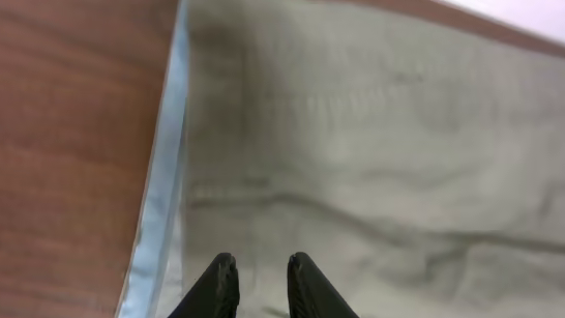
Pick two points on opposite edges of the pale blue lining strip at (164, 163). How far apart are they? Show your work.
Real size ≈ 2.0 cm
Endpoints: (150, 161), (183, 167)
Size in the image = √((183 - 150)² + (167 - 161)²) = 34 px
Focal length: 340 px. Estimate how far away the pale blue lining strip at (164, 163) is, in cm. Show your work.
Depth = focal length × real size / size in the image = 340 × 2.0 / 34 = 20.0 cm
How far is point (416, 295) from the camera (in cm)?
23.7
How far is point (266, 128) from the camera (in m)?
0.24
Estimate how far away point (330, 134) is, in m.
0.25
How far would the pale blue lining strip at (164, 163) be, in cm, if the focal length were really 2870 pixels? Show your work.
Depth = focal length × real size / size in the image = 2870 × 2.0 / 34 = 168.8 cm
